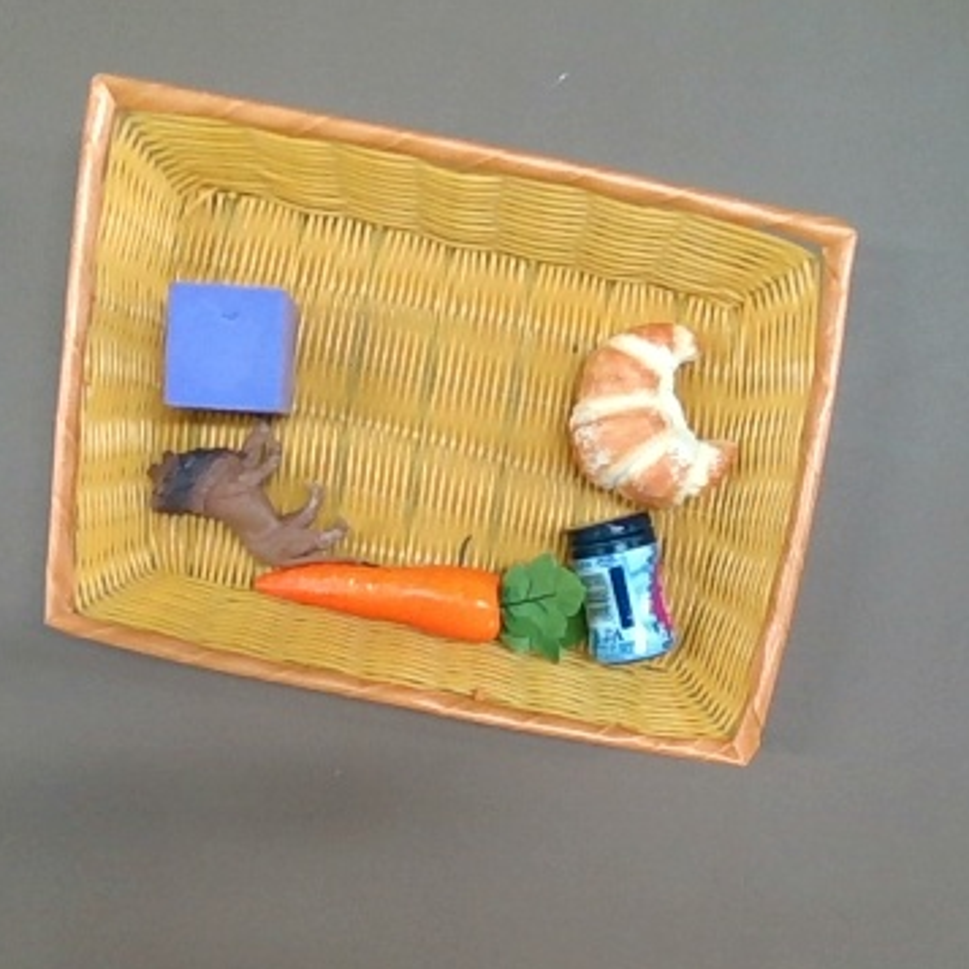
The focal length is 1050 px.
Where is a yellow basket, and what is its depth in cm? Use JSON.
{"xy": [115, 340], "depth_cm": 55.6}
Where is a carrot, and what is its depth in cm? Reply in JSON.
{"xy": [381, 595], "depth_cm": 59.4}
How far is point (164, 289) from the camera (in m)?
0.582
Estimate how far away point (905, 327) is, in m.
0.588
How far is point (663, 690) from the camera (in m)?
0.604
